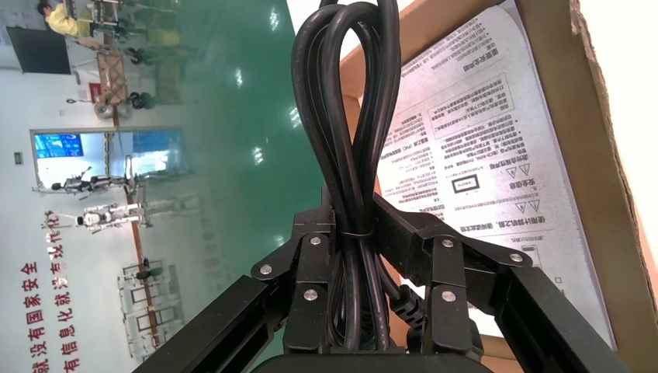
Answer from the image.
Prompt: At what distance from the camera does the surface at (434, 257) appear?
Response: 10.8 cm

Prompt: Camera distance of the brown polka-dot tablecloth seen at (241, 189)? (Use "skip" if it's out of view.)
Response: skip

